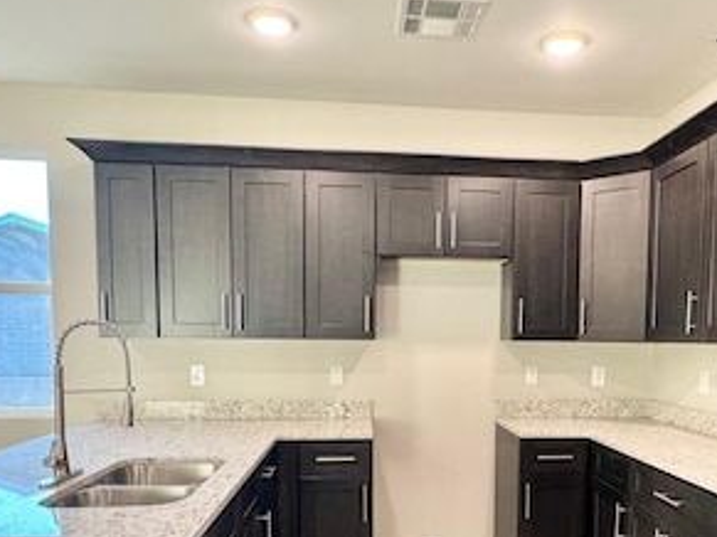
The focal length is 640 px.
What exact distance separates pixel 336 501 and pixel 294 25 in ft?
7.46

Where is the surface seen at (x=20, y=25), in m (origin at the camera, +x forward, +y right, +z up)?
(3.32, -1.45, 1.00)

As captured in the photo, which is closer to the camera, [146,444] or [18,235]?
[146,444]

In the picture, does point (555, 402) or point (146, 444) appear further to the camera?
point (555, 402)

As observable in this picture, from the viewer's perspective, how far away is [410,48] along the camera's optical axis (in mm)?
3271

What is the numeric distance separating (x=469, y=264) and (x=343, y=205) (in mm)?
855

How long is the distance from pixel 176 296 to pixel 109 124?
1.10 m

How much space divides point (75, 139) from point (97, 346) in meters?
1.12

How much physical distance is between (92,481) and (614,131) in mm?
3462

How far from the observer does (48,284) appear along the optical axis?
13.1 feet

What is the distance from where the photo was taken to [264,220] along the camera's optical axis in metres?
3.68

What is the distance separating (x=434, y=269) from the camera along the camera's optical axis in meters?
3.92

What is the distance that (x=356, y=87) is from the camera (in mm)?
3802

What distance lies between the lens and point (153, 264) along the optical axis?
3.68 metres

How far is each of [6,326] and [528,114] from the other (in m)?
3.33

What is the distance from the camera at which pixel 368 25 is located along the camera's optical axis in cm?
309

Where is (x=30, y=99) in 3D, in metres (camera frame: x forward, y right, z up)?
(4.09, -1.78, 0.86)

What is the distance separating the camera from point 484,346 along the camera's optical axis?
12.7 ft

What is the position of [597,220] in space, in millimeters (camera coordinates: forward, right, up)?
(3578, 1366, 249)

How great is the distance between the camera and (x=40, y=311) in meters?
3.99
